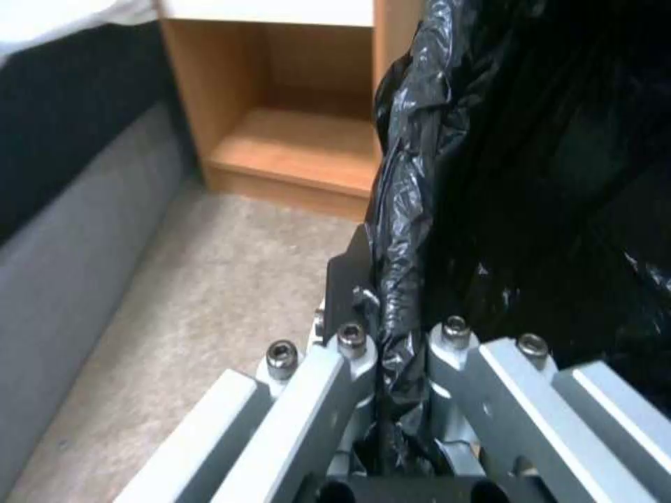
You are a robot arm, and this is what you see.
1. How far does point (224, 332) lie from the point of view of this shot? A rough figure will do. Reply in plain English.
Point (224, 332) appears at a camera distance of 0.54 meters.
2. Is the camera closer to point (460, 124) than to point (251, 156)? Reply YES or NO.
YES.
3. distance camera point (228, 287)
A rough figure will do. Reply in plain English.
The camera's distance to point (228, 287) comes out to 0.59 meters.
